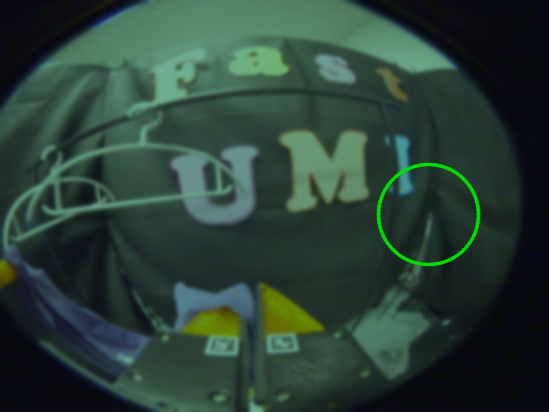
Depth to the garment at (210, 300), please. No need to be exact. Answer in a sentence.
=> I'd estimate 10 cm.
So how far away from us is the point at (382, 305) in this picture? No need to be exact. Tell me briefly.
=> Around 116 cm.
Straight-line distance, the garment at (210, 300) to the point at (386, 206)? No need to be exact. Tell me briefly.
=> Estimated: 82 cm.
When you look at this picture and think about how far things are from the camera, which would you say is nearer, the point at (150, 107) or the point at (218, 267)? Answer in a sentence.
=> The point at (150, 107) is nearer the lens.
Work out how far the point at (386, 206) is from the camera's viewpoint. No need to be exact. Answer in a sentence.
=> I'd estimate 70 cm.
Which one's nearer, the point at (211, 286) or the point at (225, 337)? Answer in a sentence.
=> The point at (225, 337) sits closer.
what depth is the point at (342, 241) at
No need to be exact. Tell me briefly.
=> Around 70 cm.
